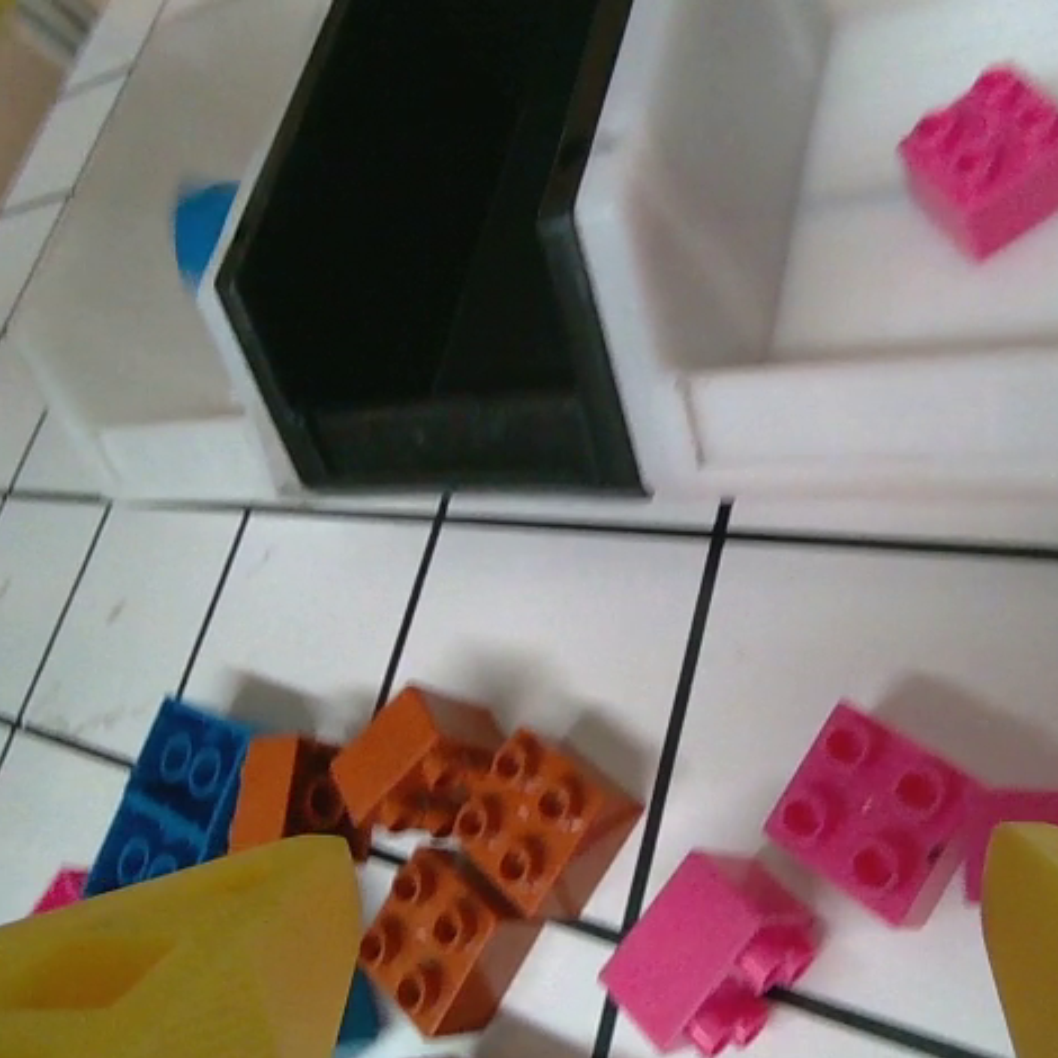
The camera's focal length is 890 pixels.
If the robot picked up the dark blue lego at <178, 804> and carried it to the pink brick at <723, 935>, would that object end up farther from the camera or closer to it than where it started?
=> Closer.
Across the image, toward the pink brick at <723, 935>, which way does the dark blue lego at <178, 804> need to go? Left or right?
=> Right.
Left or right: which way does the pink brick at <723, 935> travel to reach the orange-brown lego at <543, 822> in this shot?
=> Left.
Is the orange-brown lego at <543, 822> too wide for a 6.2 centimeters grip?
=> No.
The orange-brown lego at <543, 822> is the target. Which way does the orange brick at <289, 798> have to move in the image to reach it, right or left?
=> Right.
